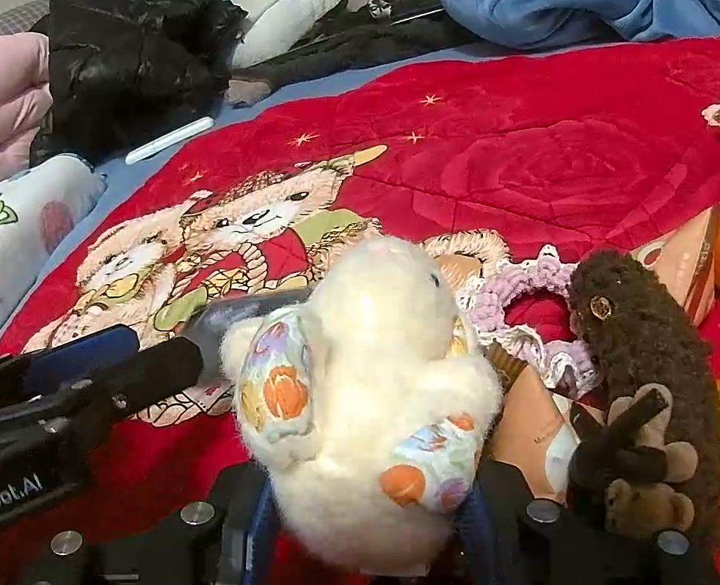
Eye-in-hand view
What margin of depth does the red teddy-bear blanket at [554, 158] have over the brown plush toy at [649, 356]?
17.2cm
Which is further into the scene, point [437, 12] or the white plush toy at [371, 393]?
Point [437, 12]
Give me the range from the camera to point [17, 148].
71.0cm
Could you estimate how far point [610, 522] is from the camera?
7.8cm
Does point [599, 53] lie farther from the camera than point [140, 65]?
No
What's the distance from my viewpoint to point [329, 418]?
8.9cm
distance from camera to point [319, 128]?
44.9cm
